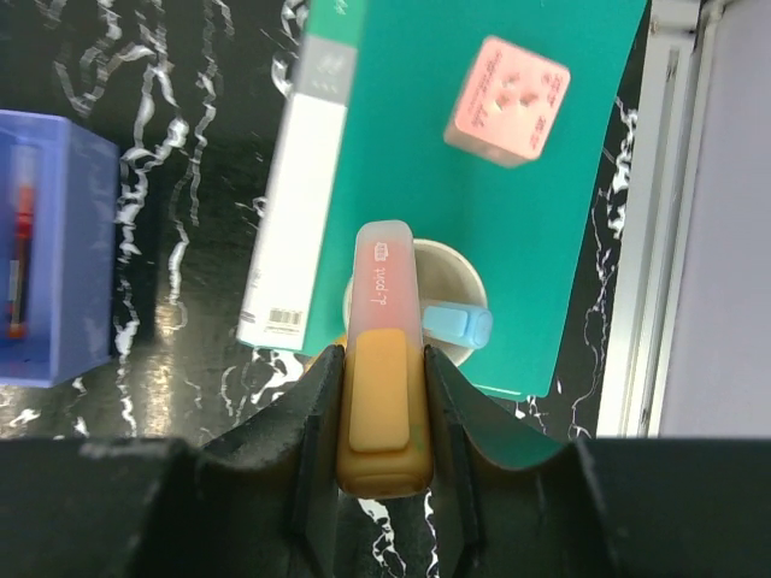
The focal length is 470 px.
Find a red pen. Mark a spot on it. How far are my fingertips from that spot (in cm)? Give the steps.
Where the fingertips would meet: pixel (384, 355), depth: about 14.9 cm
Red pen: pixel (25, 155), depth: about 34.3 cm
Ahead = object depth - fingertip depth = 34.3 - 14.9 = 19.4 cm
Right of the fingertips: about -26.6 cm
Down from the fingertips: about -12.1 cm
Distance = sqrt(ahead^2 + right^2 + down^2) = sqrt(19.4^2 + (-26.6)^2 + (-12.1)^2) = 35.1 cm
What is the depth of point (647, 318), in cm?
39.4
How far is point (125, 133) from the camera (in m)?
0.353
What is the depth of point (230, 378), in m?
0.372
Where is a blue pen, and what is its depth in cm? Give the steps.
Pixel: (455, 324)
Opposite edges: (452, 343), (458, 304)
Apparent span = sqrt((458 - 452)^2 + (343 - 304)^2) = 39 px
True span: about 2.2 cm
Depth = focal length * true span / apparent span = 470 * 2.2 / 39 = 26.5 cm
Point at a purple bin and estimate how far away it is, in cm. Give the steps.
Pixel: (65, 343)
Opposite edges: (59, 118), (59, 382)
Apparent span = 382 - 118 = 264 px
True span: about 16.5 cm
Depth = focal length * true span / apparent span = 470 * 16.5 / 264 = 29.4 cm
